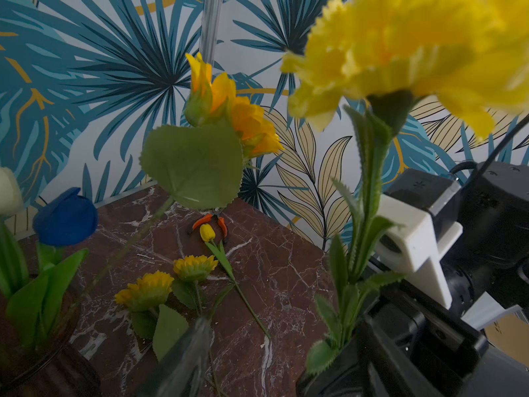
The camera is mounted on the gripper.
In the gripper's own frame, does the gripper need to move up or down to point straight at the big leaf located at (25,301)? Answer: down
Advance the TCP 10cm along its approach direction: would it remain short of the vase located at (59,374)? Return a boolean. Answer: false
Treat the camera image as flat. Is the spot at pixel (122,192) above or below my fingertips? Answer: above
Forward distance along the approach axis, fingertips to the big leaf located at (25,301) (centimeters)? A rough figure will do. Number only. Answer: 7
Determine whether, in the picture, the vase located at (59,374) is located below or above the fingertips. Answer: below
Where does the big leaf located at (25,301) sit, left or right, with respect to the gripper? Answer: left
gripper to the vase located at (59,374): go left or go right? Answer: left
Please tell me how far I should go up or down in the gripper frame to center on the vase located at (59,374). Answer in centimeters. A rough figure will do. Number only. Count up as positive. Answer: -16
